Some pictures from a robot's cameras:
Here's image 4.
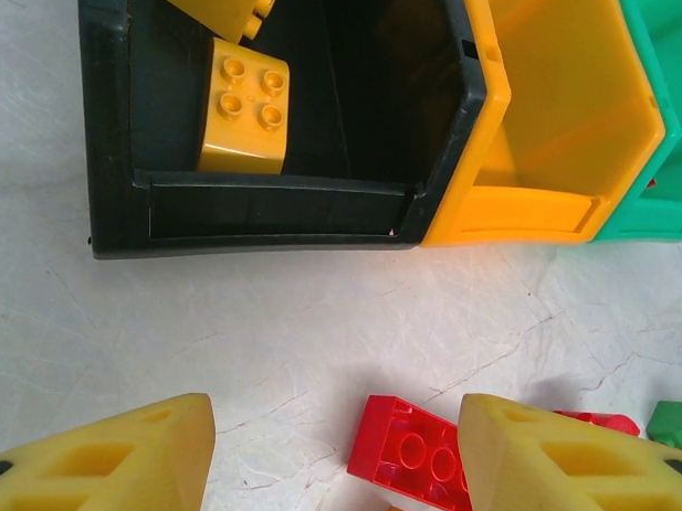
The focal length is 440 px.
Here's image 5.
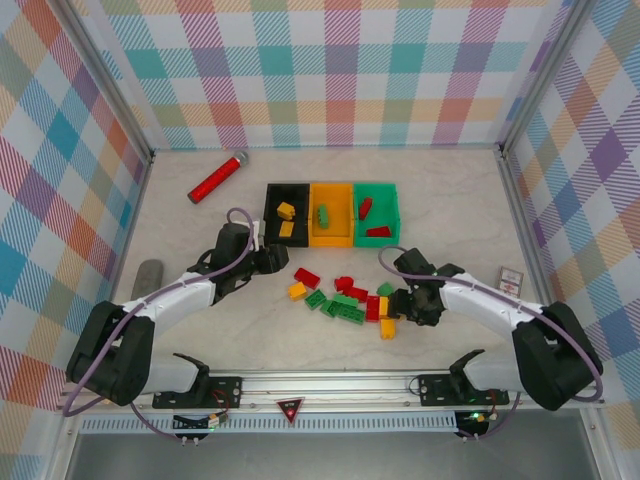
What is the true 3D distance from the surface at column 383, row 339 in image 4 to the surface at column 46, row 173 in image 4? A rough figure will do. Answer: 15 cm.
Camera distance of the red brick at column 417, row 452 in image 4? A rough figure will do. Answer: 17 cm.
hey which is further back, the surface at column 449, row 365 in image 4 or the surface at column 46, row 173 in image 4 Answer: The surface at column 449, row 365 in image 4.
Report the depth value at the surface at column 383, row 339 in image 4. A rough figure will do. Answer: 20 cm.
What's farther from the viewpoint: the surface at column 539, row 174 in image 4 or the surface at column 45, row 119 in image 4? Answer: The surface at column 539, row 174 in image 4.
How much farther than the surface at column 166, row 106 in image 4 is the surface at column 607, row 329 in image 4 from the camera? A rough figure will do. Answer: 11 cm.
